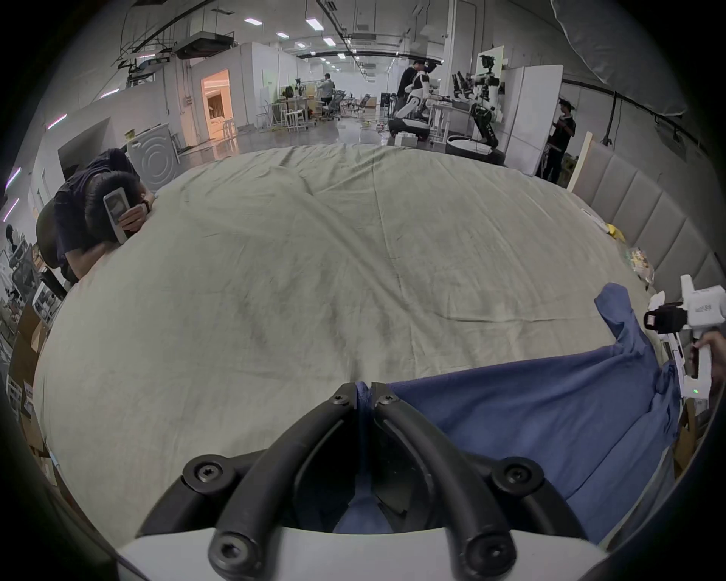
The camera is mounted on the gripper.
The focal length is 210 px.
> Camera distance of the point at (308, 135)?
[A] 7.279 m [B] 15.696 m [C] 33.847 m [D] 3.375 m
[D] 3.375 m
> Straight-line distance, the point at (337, 117) to the point at (292, 418)?
[A] 14.848 m [B] 6.750 m
[B] 6.750 m
> Along the viewing direction, how far away is the point at (510, 135)?
[A] 2.155 m [B] 7.647 m [C] 4.060 m [D] 14.403 m
[A] 2.155 m
